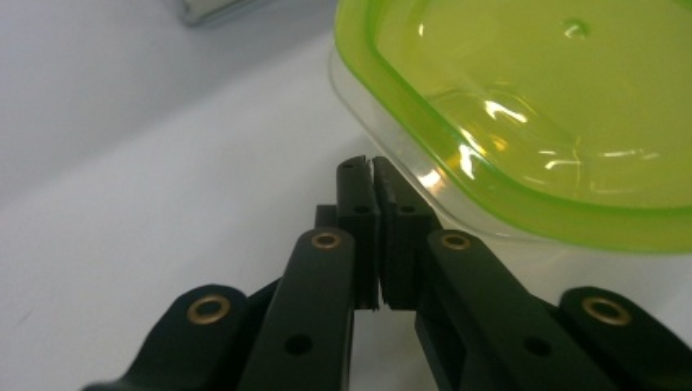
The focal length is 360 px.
Query: Give the depth of the surface at column 178, row 175 relative to the camera. In cm, please. Number only.
Result: 13
Query: What distance is the surface at column 283, row 222 from the camera at? In cm, please. Number only.
Result: 13
Query: Which would the camera see as farther away: the surface at column 410, row 300 or the surface at column 524, row 204?
Result: surface at column 524, row 204
Query: Tell me the distance from the viewpoint to the surface at column 431, row 230. In cm, please. Number only.
Result: 8
Query: Camera distance of the surface at column 115, row 83? In cm, please. Number only.
Result: 15
